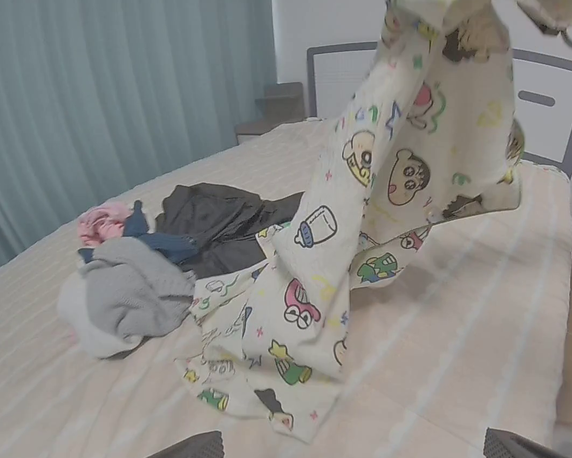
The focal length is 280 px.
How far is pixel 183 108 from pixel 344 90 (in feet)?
2.884

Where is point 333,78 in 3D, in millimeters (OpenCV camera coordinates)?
(233, -873, 1557)

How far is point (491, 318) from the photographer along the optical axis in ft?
1.009

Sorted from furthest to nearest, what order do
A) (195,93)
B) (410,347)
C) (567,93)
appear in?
(195,93), (567,93), (410,347)

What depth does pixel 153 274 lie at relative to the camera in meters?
0.423

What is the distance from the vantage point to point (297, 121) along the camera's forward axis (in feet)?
5.849

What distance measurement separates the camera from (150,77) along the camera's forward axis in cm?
136.8

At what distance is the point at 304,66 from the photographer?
1706mm

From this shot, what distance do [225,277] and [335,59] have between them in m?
1.537

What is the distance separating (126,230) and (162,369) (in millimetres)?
273

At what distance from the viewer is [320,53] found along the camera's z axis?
1.548m

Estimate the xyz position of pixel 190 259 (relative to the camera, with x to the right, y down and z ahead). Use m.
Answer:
(-0.164, 0.048, 0.483)

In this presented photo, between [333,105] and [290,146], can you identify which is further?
[333,105]

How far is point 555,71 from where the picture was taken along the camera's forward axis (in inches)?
28.88

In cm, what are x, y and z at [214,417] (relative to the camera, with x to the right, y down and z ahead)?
(-8.8, 19.7, 26.2)

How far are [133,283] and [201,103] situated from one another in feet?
4.817

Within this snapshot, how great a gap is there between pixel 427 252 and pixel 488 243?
138 millimetres

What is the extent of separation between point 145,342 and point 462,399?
438mm

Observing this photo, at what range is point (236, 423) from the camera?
25.6 centimetres

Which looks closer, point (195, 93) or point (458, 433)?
point (458, 433)

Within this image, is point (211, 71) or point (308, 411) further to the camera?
point (211, 71)

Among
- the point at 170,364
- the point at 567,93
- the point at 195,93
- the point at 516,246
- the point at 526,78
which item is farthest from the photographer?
the point at 195,93

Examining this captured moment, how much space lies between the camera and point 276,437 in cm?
23.9
